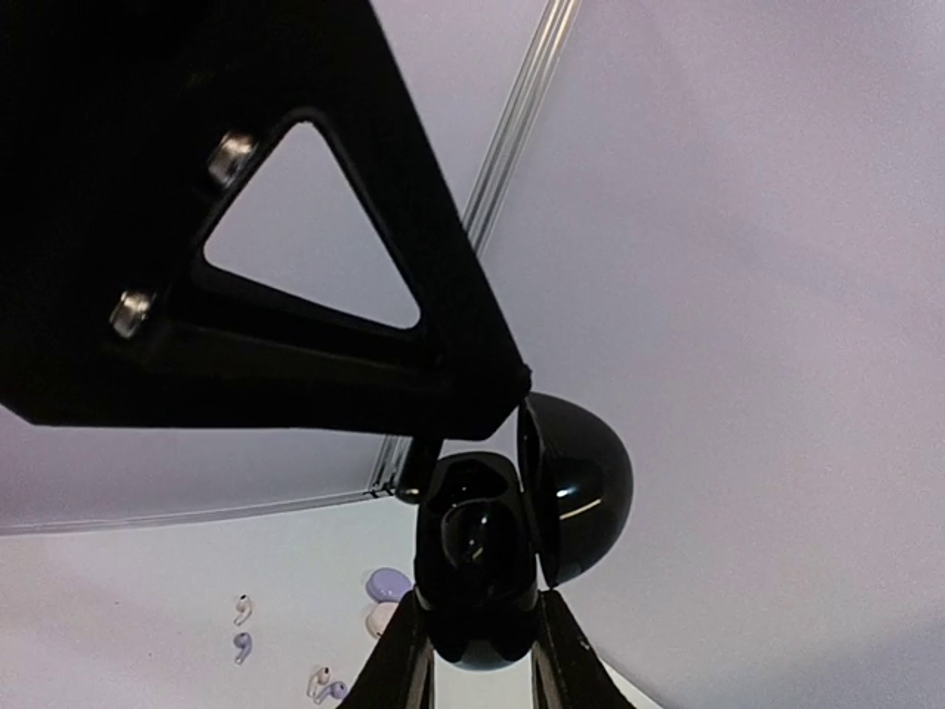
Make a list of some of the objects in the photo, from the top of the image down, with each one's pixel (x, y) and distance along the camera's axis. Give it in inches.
1. purple earbud: [384, 585], 20.3 in
2. white earbud: [244, 606], 16.4 in
3. white earbud: [319, 677], 14.9 in

